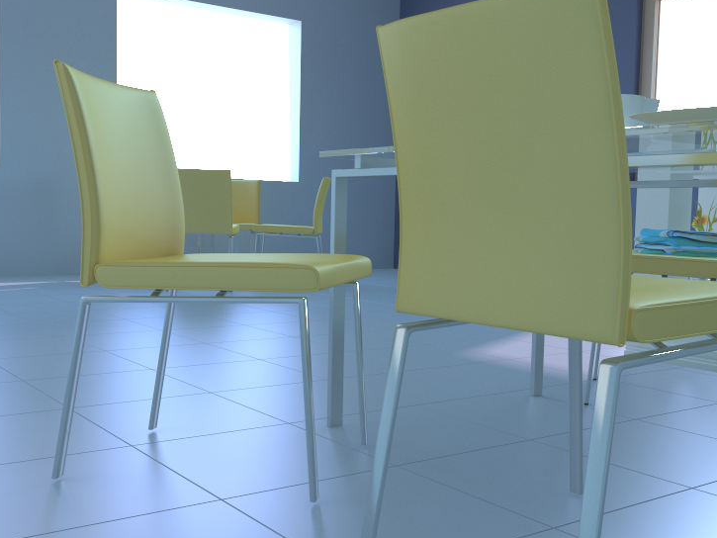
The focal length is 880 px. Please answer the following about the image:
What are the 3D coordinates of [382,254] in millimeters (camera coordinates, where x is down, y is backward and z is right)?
(-123, -7601, 208)

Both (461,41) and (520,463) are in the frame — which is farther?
(520,463)

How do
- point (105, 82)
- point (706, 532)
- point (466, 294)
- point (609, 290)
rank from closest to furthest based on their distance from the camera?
point (609, 290)
point (466, 294)
point (706, 532)
point (105, 82)

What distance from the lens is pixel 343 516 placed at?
4.38ft

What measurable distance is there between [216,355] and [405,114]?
186 centimetres

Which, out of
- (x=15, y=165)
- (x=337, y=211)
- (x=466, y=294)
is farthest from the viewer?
(x=15, y=165)

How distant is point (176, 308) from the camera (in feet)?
13.7

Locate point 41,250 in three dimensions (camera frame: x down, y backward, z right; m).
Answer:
(-0.12, -5.97, -2.12)

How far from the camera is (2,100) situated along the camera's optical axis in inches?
228

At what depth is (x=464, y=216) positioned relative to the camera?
104 cm

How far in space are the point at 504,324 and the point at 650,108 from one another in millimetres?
710

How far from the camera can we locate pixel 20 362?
104 inches

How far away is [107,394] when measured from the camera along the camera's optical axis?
2.21m

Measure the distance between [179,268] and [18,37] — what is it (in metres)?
5.02

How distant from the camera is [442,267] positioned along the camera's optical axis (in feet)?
3.55

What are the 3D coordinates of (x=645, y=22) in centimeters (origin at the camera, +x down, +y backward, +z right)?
(-157, -554, 183)

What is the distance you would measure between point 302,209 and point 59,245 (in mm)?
1925

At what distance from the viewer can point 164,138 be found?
1759 mm

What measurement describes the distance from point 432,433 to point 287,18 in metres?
5.62

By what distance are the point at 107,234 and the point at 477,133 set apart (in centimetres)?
75

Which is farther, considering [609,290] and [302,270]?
[302,270]

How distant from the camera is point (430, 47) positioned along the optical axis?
1.02m

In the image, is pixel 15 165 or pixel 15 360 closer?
pixel 15 360
